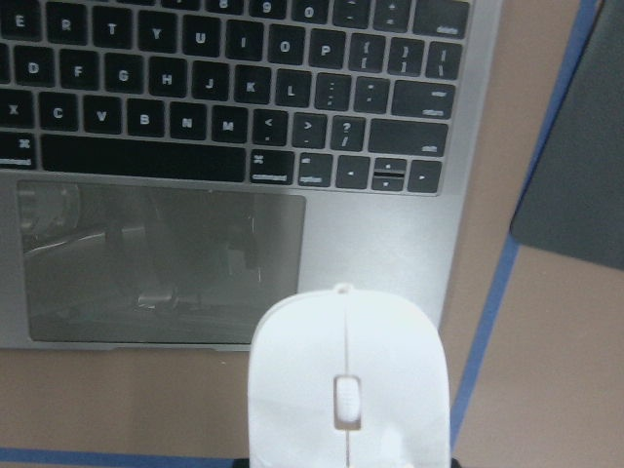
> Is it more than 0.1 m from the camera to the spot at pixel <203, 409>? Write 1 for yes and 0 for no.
1
